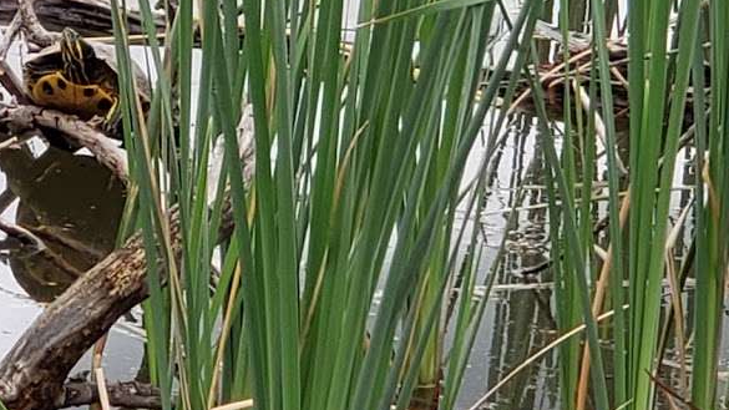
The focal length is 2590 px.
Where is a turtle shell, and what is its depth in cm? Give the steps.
Location: (77, 77)
Endpoints: (25, 67), (148, 90)
Size in pixels = √((148 - 25)² + (90 - 67)²) = 125 px
Actual size ≈ 20.2 cm
Distance from the camera = focal length × actual size / size in pixels = 2590 × 20.2 / 125 = 418.5 cm
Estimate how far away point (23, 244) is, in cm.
383.7
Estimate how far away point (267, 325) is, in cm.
231.2
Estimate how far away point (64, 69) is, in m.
4.147
